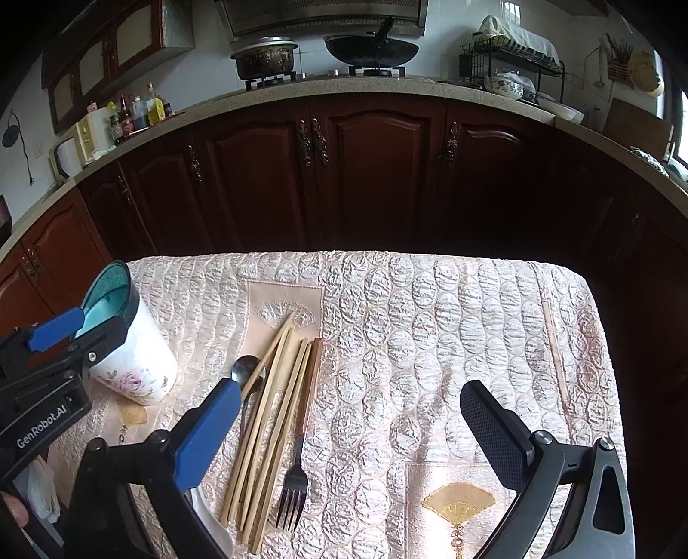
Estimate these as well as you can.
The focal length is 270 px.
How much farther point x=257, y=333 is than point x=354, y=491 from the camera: twelve centimetres.
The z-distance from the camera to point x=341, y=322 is thirty centimetres.
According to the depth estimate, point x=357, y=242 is ninety-five centimetres from the camera.
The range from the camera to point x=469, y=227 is eighty-six centimetres.
